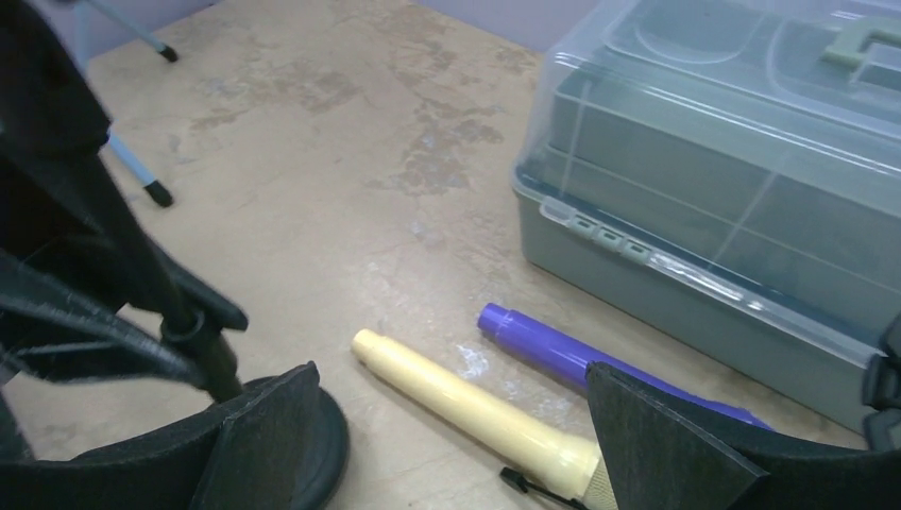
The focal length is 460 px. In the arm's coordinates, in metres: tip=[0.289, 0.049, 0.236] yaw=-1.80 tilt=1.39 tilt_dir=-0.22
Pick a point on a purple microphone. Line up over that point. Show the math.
Purple microphone: at (548, 347)
Where the gripper would land: (467, 506)
Gap right in the image ~ 0.067 m
Gap up in the image ~ 0.105 m
Image right, in the arm's axes = (cos(yaw), sin(yaw)) = (cos(-1.80), sin(-1.80)) = (-0.227, -0.974)
Image up, in the arm's axes = (-sin(yaw), cos(yaw)) = (0.974, -0.227)
Move = gap right * image right + gap up * image up = 0.067 * (-0.227, -0.974) + 0.105 * (0.974, -0.227) = (0.087, -0.089) m
New position = tip + move = (0.289, 0.049) + (0.087, -0.089) = (0.376, -0.040) m
Distance to move = sqrt(0.087**2 + (-0.089)**2) = 0.124 m
Already lined up (within 0.02 m)? 0.124 >= 0.02, so no
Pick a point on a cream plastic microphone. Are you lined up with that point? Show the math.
Cream plastic microphone: at (555, 456)
Where the gripper would land: (467, 506)
Gap right in the image ~ 0.060 m
Gap up in the image ~ 0.022 m
Image right, in the arm's axes = (cos(yaw), sin(yaw)) = (cos(-1.80), sin(-1.80)) = (-0.227, -0.974)
Image up, in the arm's axes = (-sin(yaw), cos(yaw)) = (0.974, -0.227)
Move = gap right * image right + gap up * image up = 0.060 * (-0.227, -0.974) + 0.022 * (0.974, -0.227) = (0.008, -0.063) m
New position = tip + move = (0.289, 0.049) + (0.008, -0.063) = (0.297, -0.014) m
Distance to move = sqrt(0.008**2 + (-0.063)**2) = 0.064 m
Lined up (within 0.02 m)? 0.064 >= 0.02, so no
